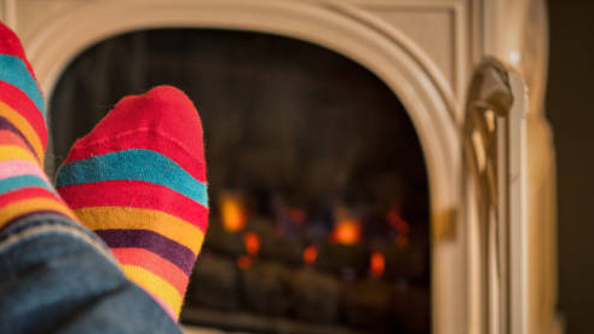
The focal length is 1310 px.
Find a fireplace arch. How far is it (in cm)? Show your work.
Location: (316, 29)
Endpoints: (7, 7), (457, 193)
Apparent size = sqrt((457 - 7)**2 + (193 - 7)**2) = 487 px
Physical size ~ 44.9 cm
Depth = focal length * physical size / apparent size = 1310 * 44.9 / 487 = 120.8 cm
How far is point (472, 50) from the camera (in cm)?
116.6
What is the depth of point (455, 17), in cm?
116.4
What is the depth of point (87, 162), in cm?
84.0
